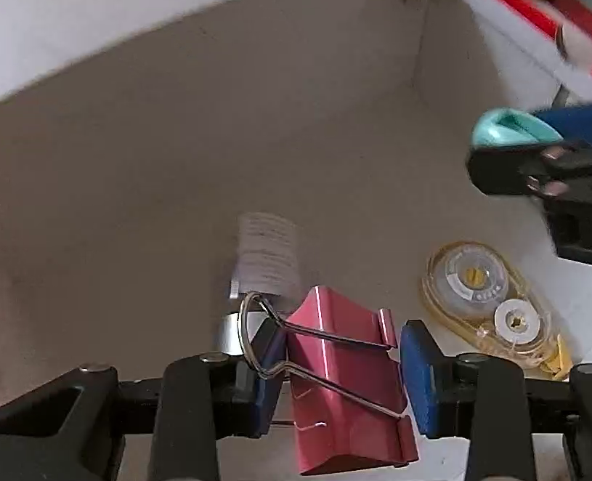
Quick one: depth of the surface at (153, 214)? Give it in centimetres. 27.7 centimetres
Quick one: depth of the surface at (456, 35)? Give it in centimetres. 27.5 centimetres
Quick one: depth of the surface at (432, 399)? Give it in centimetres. 10.0 centimetres
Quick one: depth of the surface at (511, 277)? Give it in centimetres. 25.7 centimetres
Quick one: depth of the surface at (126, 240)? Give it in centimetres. 26.8 centimetres
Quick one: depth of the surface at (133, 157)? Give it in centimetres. 24.9 centimetres
